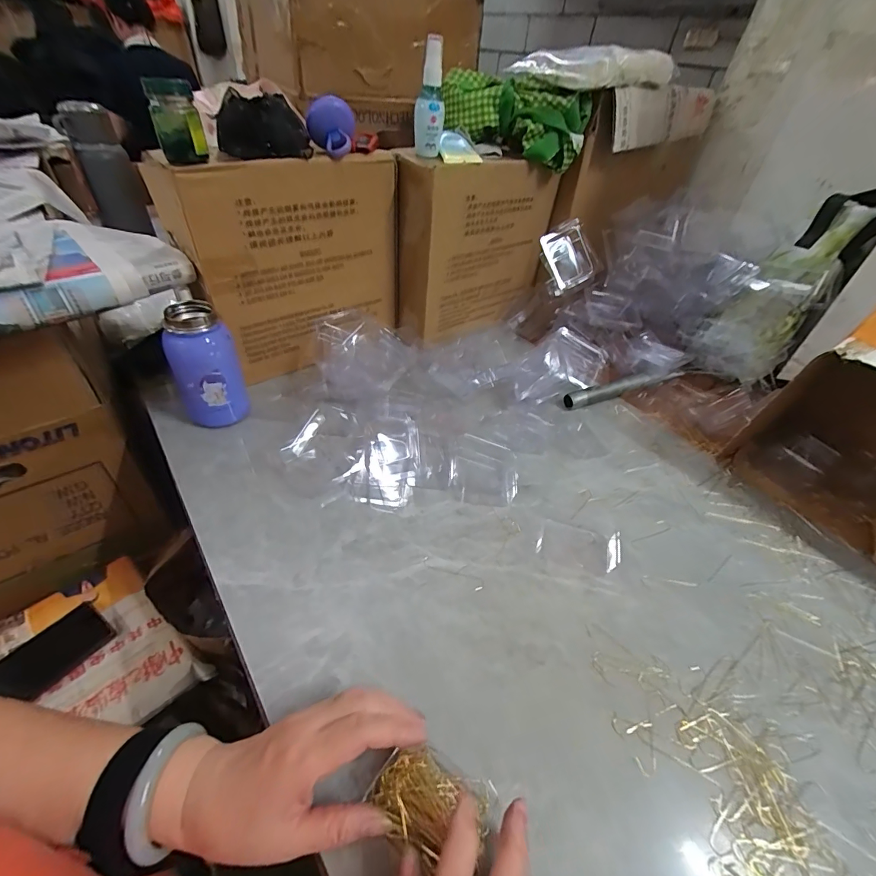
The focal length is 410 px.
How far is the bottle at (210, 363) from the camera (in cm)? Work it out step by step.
Endpoints: (181, 301), (227, 427)
True size: about 16.1 cm
Apparent size = sqrt((227 - 181)^2 + (427 - 301)^2) = 134 px
Depth = focal length * true size / apparent size = 410 * 16.1 / 134 = 49.3 cm
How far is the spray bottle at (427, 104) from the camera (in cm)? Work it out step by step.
Endpoints: (429, 33), (428, 159)
True size: about 16.3 cm
Apparent size = sqrt((429 - 428)^2 + (159 - 33)^2) = 126 px
Depth = focal length * true size / apparent size = 410 * 16.3 / 126 = 53.0 cm
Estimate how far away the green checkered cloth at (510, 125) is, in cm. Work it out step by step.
Endpoints: (442, 90), (588, 125)
True size: about 22.4 cm
Apparent size = sqrt((588 - 442)^2 + (125 - 90)^2) = 150 px
Depth = focal length * true size / apparent size = 410 * 22.4 / 150 = 61.2 cm
